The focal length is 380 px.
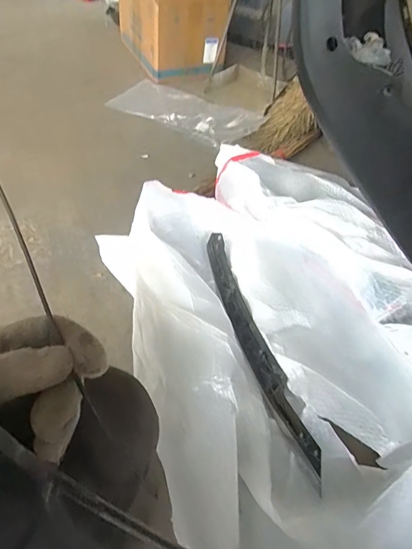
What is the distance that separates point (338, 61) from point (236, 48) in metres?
1.76

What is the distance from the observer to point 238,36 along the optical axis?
2056 mm

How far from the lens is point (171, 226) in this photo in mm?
1022

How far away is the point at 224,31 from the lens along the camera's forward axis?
1596 mm

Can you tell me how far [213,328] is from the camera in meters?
0.82

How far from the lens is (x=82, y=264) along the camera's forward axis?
953 mm

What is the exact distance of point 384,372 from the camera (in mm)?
804

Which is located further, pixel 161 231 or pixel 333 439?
pixel 161 231

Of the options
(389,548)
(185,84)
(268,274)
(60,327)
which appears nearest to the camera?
(60,327)

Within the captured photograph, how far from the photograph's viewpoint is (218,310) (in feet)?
2.81

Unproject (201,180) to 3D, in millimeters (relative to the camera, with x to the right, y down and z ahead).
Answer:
(-16, -312, 1261)

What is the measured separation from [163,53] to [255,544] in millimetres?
1731

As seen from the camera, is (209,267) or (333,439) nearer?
(333,439)

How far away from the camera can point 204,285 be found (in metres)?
0.88

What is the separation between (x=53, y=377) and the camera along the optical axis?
23.2cm

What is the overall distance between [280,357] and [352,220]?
15.70 inches

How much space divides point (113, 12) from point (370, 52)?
2.00 m

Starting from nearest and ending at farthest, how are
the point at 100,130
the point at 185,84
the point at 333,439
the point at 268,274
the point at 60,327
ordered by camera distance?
the point at 60,327, the point at 333,439, the point at 268,274, the point at 100,130, the point at 185,84

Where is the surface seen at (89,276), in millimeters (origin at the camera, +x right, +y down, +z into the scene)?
(-284, 5, 928)

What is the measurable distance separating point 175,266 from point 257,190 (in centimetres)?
32.4

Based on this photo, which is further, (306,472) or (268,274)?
(268,274)

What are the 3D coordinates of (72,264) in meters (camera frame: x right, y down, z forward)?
(-0.335, -0.026, 0.955)

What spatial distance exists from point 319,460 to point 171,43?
161.7 centimetres
